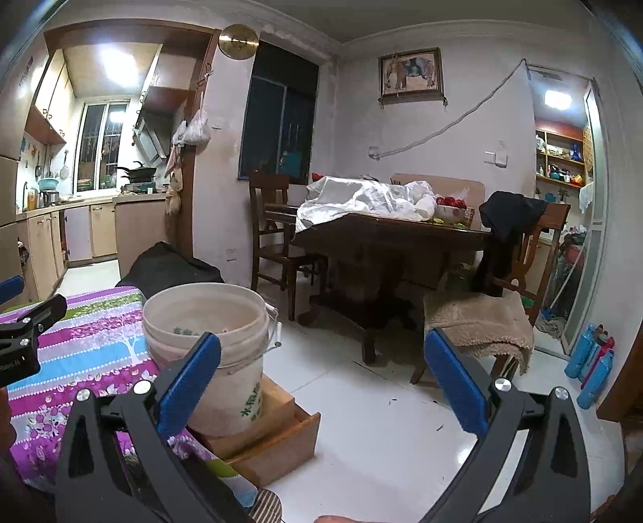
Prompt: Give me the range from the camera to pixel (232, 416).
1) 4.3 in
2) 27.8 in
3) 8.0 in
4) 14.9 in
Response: 4

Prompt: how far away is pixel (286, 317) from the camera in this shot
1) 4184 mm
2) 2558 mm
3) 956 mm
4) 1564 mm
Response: 4

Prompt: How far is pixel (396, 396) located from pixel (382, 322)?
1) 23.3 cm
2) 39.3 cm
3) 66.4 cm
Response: 2

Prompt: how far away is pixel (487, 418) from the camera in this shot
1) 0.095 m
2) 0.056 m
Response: 2

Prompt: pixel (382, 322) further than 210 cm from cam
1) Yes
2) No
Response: 2

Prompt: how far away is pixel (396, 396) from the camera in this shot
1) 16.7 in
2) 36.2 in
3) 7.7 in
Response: 2

